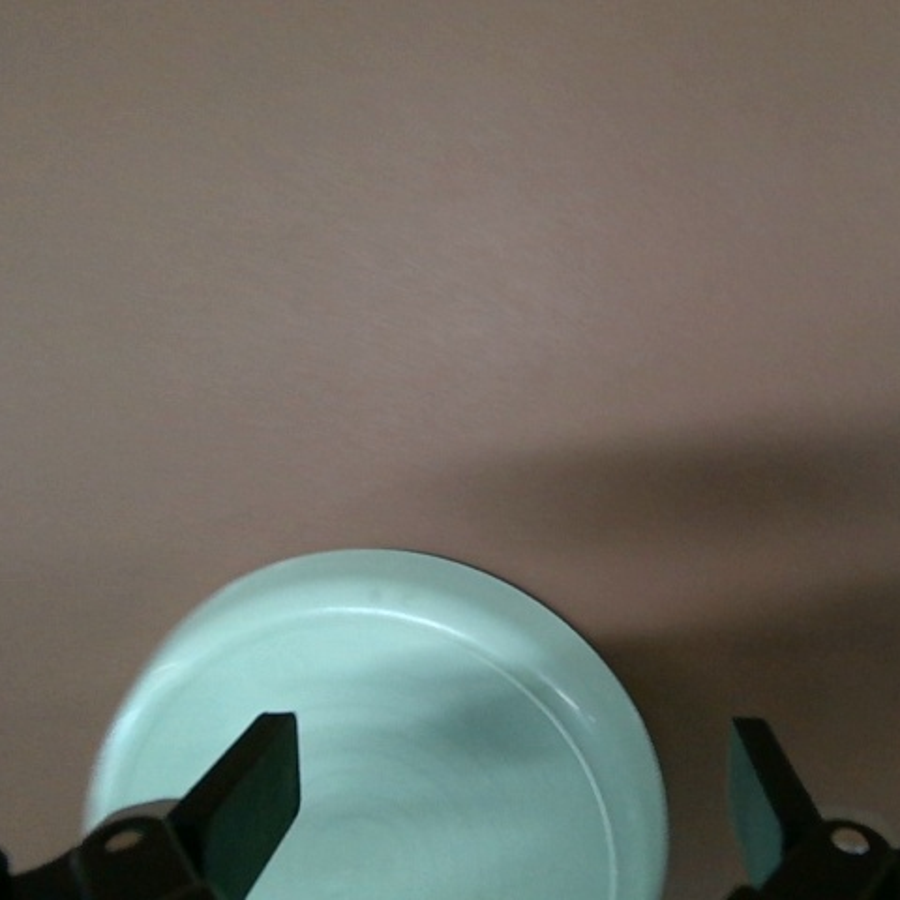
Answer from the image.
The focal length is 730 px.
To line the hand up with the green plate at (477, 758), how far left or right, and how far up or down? 1 centimetre to the left, then 3 centimetres down.
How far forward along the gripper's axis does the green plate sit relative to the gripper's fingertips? Approx. 4 centimetres.
